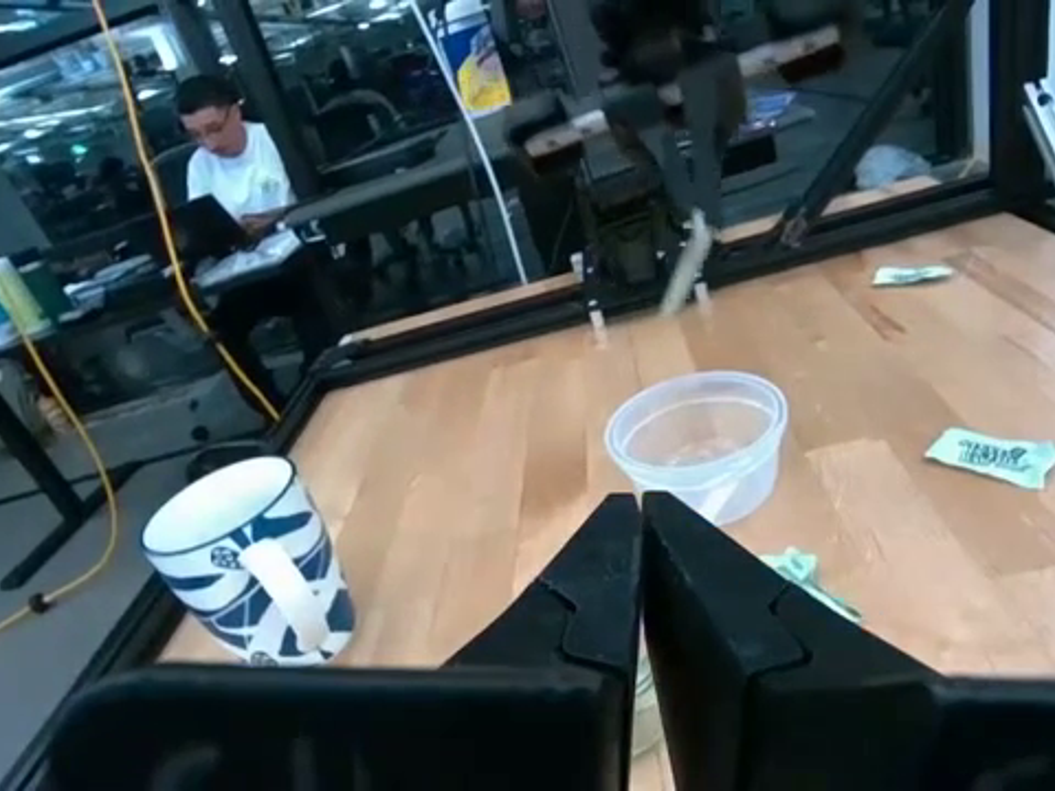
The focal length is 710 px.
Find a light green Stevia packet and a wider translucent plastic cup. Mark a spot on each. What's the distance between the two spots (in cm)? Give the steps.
Light green Stevia packet: pixel (1012, 460), depth ≈ 38.0 cm
Wider translucent plastic cup: pixel (693, 436), depth ≈ 46.0 cm
Offset in the image plane ≈ 15.7 cm
Depth offset = 46.0 - 38.0 = 8.0 cm
Total distance = √(offset in the image plane² + depth offset²) = √(15.7² + 8.0²) = 17.6 cm
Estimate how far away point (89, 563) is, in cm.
237.2
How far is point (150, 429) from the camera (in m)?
3.254
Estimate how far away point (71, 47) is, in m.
2.999
